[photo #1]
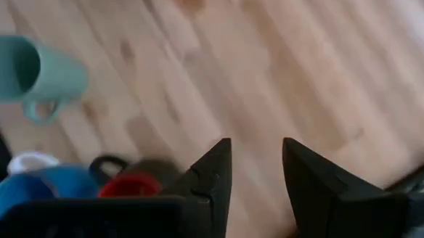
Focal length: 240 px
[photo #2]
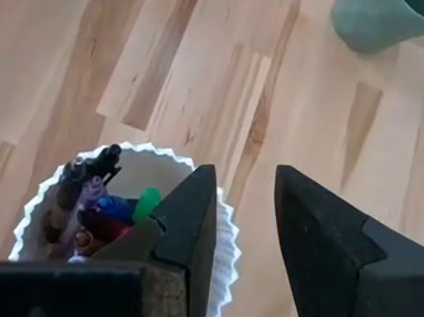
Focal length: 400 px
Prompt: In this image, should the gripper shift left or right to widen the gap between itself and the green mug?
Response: Left.

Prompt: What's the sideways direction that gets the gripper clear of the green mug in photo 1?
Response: Right.

